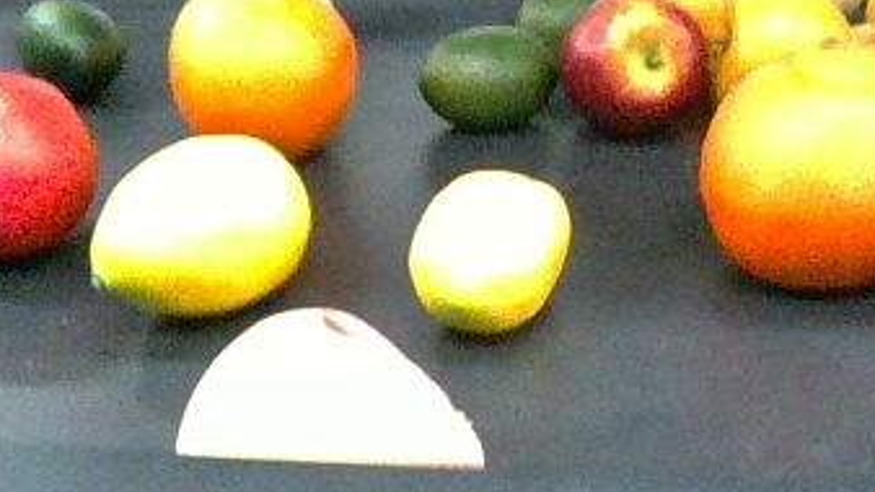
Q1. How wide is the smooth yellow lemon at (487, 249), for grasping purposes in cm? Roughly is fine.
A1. around 6 cm

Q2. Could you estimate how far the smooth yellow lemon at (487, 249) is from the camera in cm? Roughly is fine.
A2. around 38 cm

